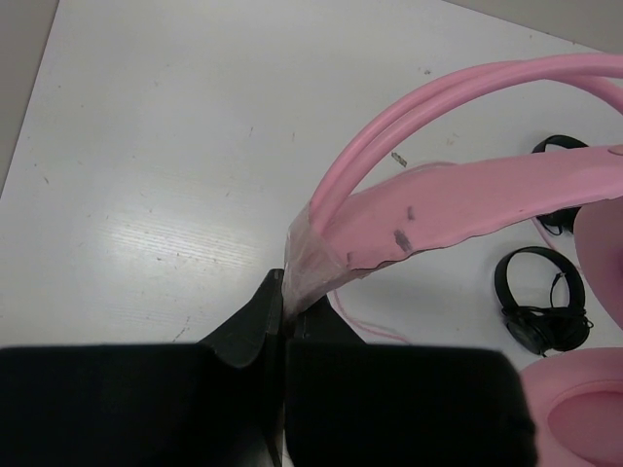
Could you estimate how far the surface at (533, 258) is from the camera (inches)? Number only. 25.4
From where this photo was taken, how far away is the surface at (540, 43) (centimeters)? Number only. 70.4
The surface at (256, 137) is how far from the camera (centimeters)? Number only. 57.8
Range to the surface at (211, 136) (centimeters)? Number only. 56.5
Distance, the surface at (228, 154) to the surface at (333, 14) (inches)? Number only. 11.8
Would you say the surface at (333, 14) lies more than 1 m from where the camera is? No.
